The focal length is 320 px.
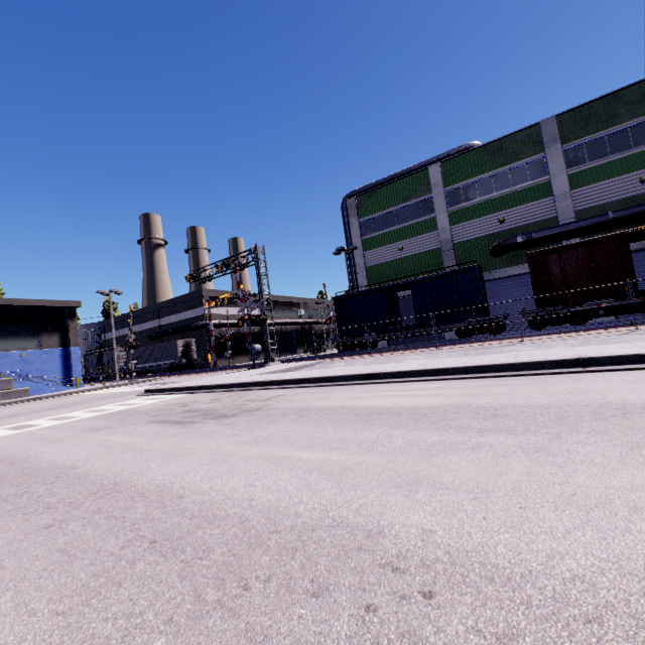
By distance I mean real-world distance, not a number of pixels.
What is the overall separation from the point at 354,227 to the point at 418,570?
104 ft

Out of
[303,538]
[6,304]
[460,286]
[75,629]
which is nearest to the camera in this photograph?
[75,629]

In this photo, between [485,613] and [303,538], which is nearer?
[485,613]

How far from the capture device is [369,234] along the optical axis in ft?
101

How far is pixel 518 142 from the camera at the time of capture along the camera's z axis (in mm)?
24172

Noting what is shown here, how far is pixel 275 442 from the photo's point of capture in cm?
454

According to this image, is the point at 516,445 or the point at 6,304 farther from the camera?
the point at 6,304

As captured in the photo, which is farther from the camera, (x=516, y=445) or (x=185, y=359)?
(x=185, y=359)

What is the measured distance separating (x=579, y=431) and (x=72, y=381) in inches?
1941

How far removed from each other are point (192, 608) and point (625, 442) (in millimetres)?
3744

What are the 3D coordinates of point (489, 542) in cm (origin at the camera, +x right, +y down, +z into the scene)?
(97, 128, 188)

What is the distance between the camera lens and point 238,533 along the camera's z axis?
233cm

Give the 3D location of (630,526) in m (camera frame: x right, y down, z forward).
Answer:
(1.77, 1.17, 1.86)

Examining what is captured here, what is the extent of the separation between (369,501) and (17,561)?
2.62 m

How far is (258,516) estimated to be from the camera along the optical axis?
2.54m

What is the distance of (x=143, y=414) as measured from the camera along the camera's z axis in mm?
9180

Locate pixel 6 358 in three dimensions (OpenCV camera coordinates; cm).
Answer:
(-3423, 388, 3494)

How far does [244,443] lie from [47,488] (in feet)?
7.66

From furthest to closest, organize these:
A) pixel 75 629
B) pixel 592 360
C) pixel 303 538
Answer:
pixel 592 360
pixel 303 538
pixel 75 629

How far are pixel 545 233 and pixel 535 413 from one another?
22.9 metres

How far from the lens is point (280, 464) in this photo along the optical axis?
12.0ft

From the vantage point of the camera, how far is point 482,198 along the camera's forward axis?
83.7 ft

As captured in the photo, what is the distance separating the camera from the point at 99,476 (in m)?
4.10
